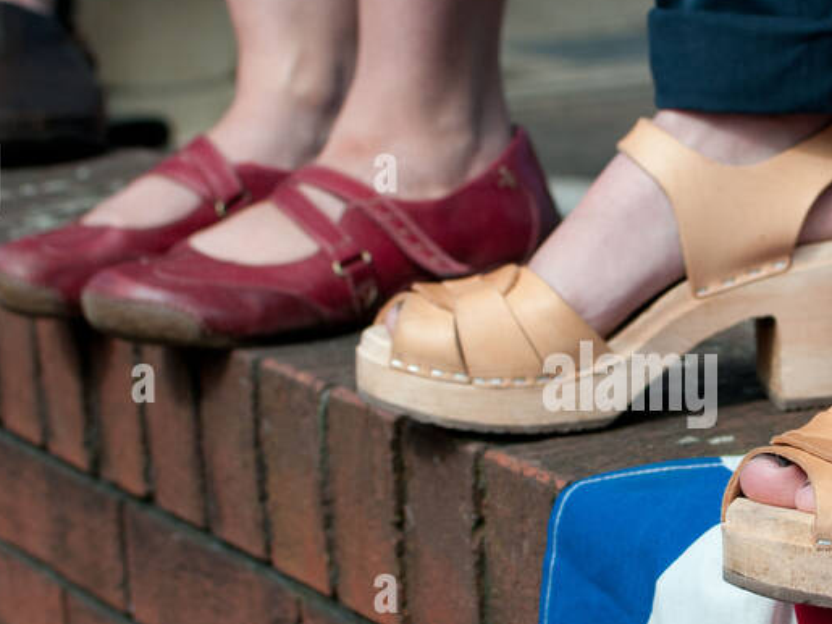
Input: what depth is the red mary jane shoe located at column 336, row 265 at
Output: Roughly 5.0 ft
Input: Please compute the straight-line distance between the tan leather sandal located at column 721, row 288 and the brick located at column 516, row 564.
Output: Roughly 0.5 ft
Input: Does the red mary jane shoe located at column 336, row 265 measure less than 0.2 ft from side to side? Answer yes or no.
Output: No
